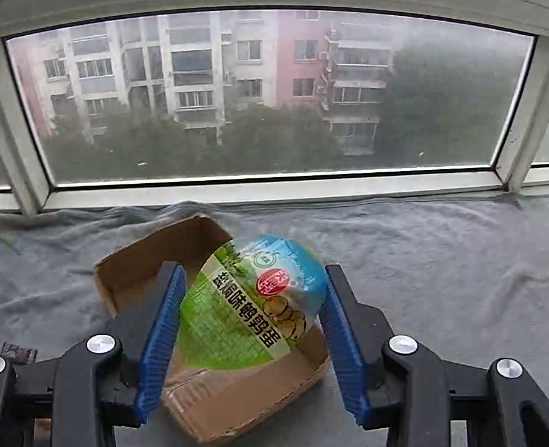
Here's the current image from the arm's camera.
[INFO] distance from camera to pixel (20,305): 43.3 cm
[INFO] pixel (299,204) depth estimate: 59.6 cm
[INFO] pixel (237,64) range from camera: 46.2 cm
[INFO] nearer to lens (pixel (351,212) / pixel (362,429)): pixel (362,429)
